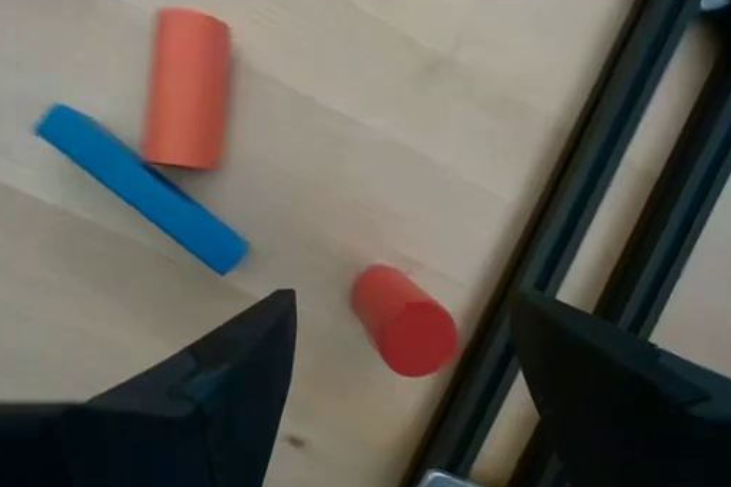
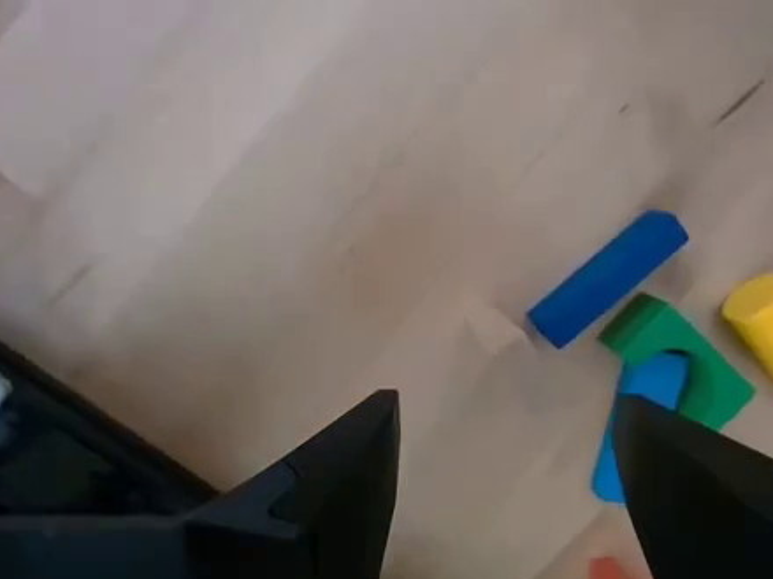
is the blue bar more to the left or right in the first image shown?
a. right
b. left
b. left
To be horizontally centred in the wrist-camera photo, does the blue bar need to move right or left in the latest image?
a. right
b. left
b. left
